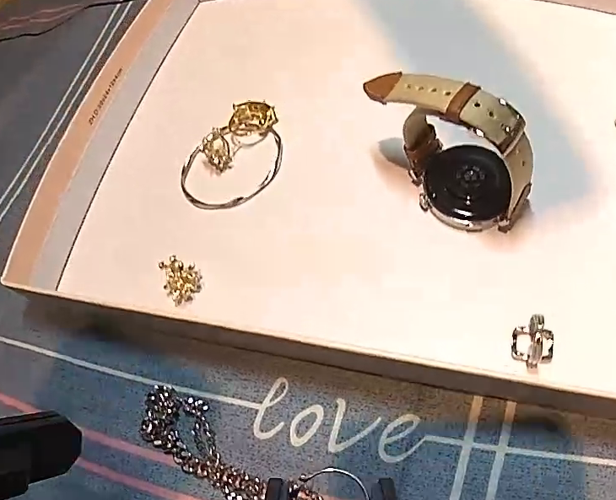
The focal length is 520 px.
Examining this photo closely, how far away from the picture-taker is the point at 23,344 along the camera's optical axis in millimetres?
246

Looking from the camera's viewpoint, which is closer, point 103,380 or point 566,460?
point 566,460

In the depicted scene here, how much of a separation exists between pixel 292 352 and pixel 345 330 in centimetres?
2.4

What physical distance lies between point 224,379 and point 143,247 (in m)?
0.085

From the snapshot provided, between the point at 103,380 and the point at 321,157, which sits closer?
the point at 103,380

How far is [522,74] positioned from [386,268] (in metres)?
0.130

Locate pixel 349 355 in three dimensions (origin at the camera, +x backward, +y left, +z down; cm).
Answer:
(-17.0, -1.4, 3.5)

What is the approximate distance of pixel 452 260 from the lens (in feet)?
0.670

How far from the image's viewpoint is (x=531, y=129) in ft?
0.736

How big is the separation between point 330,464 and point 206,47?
0.259 meters

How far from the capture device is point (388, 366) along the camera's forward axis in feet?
0.560

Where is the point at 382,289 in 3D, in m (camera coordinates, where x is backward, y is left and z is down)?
(-0.206, -0.030, 0.016)

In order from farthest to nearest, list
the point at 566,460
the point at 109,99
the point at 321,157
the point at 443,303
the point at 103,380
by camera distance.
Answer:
the point at 109,99 → the point at 321,157 → the point at 103,380 → the point at 443,303 → the point at 566,460

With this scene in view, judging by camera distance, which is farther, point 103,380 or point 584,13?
point 584,13

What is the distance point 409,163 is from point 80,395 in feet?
0.609

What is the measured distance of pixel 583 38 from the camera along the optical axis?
0.246m

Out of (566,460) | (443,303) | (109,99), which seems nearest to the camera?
(566,460)

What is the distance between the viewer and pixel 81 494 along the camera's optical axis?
7.75 inches

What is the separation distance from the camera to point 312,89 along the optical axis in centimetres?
26.7

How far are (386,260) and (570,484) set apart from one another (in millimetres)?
114

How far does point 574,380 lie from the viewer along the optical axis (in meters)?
0.171

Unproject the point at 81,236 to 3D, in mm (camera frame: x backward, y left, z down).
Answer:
(-267, 124, -12)

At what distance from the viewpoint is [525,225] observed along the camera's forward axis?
204 millimetres
